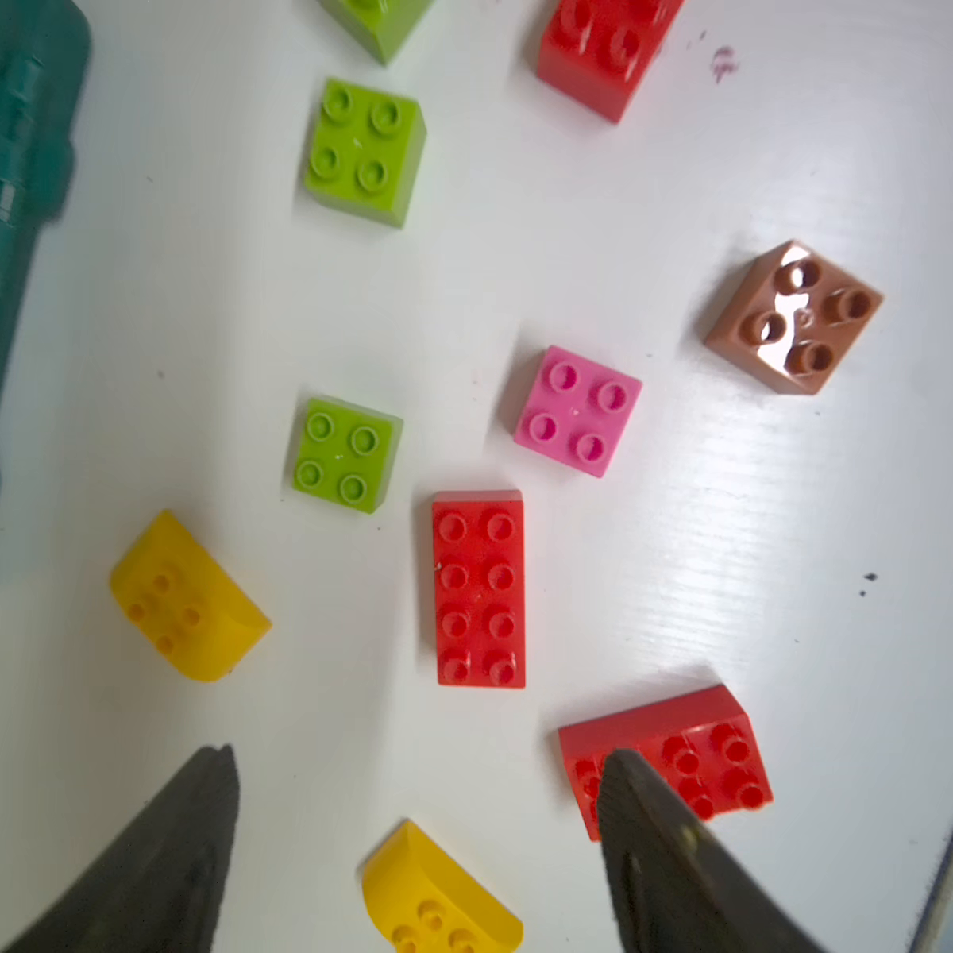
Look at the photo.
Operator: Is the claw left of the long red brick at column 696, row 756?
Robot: Yes.
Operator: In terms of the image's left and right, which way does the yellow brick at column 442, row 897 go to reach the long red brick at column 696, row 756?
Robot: Right.
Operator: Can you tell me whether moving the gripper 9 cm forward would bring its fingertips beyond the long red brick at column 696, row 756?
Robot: Yes.
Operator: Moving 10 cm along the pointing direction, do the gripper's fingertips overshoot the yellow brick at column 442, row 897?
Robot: Yes.
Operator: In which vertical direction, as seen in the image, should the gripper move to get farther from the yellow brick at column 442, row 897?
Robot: Up.
